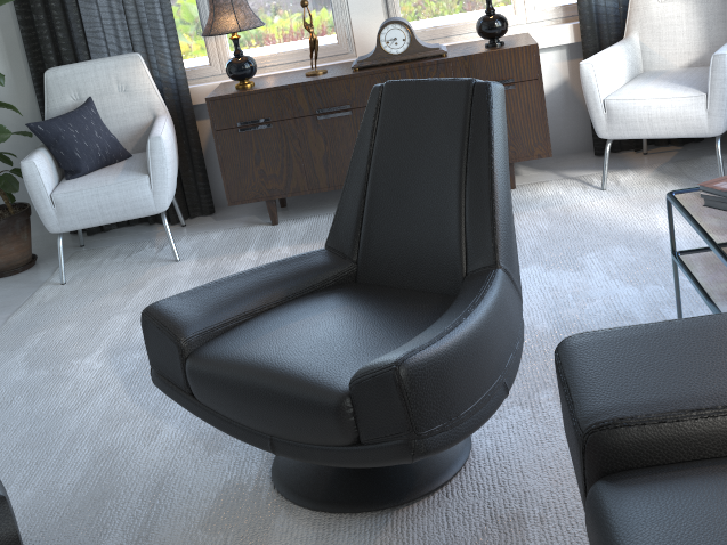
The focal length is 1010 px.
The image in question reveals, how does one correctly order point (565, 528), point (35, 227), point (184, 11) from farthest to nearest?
point (35, 227), point (184, 11), point (565, 528)

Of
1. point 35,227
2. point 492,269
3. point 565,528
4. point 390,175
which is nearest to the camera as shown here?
point 565,528

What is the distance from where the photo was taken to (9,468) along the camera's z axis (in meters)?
2.71

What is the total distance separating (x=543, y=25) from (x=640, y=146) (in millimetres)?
698

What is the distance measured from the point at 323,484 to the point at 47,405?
1.13m

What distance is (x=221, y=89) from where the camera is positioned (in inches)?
171

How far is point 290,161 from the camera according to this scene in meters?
4.27

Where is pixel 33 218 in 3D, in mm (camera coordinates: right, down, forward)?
(-1619, -267, 4946)

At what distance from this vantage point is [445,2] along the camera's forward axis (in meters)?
4.51

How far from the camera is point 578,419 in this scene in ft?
5.48

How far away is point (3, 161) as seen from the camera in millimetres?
4451

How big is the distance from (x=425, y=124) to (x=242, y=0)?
1978 millimetres

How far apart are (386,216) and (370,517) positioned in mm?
729

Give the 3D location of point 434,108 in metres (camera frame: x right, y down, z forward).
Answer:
(0.17, -0.40, 2.43)

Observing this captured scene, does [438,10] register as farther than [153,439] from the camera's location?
Yes

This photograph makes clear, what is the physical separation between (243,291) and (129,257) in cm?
200

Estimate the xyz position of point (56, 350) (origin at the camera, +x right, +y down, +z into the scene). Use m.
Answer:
(-1.04, 0.26, 3.44)

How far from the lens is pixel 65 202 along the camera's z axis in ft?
13.2

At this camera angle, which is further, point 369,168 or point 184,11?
point 184,11

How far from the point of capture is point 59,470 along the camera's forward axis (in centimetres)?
265

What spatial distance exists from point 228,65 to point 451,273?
86.1 inches

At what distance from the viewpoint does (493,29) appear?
4.11 metres

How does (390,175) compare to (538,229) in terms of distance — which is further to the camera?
(538,229)
